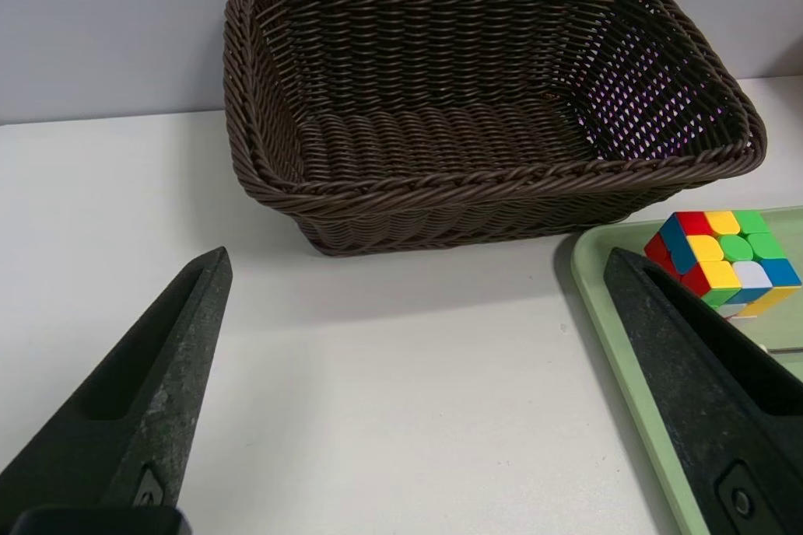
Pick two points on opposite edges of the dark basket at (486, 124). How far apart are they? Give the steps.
Real size ≈ 29.7 cm
Opposite edges: (226, 128), (765, 128)
Size in pixels = 765 - 226 = 539 px
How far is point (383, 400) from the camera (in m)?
0.290
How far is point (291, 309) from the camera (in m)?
0.320
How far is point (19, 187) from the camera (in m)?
0.367
